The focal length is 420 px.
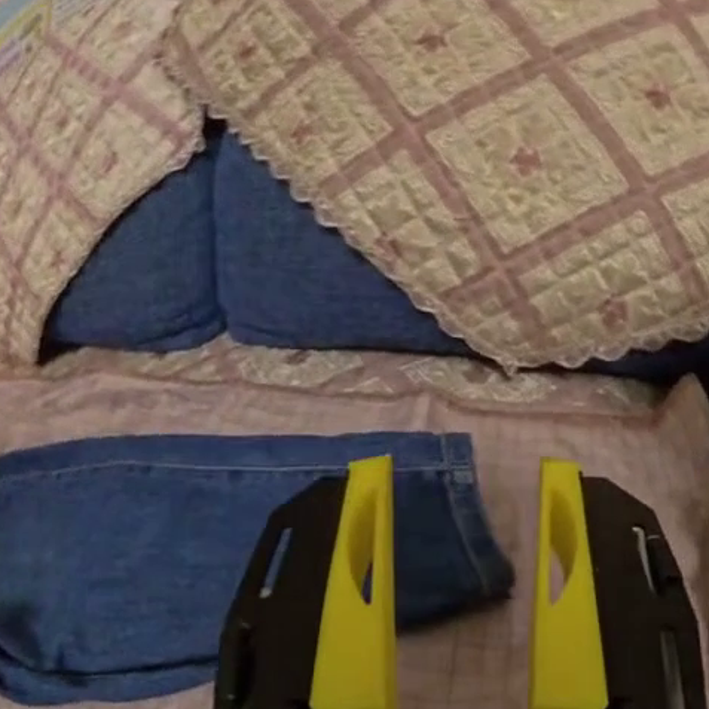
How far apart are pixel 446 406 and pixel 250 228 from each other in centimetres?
30.5

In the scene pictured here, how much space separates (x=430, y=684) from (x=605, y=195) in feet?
1.39

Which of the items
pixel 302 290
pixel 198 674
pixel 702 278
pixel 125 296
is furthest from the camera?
pixel 125 296

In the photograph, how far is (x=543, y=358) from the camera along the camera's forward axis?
0.41m

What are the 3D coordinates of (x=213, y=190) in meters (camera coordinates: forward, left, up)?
(0.563, 0.198, 0.224)

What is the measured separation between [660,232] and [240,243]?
45.3cm

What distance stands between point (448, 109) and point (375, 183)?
0.10m

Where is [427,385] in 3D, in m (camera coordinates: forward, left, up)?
(0.446, -0.077, -0.032)

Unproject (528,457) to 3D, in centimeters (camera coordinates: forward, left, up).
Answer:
(34.3, -15.5, -8.9)

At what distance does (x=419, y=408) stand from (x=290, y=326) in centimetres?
19.9

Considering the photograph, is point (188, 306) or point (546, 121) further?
point (188, 306)

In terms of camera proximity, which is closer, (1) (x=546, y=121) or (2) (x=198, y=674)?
(2) (x=198, y=674)

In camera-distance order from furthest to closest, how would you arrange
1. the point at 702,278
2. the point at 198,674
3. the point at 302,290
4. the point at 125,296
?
the point at 125,296
the point at 302,290
the point at 702,278
the point at 198,674

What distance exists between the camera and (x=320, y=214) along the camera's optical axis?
1.394ft

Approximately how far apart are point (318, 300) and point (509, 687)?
40.6cm

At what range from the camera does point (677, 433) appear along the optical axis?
0.980ft

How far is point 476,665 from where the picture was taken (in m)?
0.20

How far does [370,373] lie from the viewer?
1.615 feet

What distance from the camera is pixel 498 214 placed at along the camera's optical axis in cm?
36.8

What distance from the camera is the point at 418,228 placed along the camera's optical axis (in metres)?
0.40

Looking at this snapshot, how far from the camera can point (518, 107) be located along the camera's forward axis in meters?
0.35

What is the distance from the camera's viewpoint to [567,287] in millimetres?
357

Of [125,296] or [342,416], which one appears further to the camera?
[125,296]
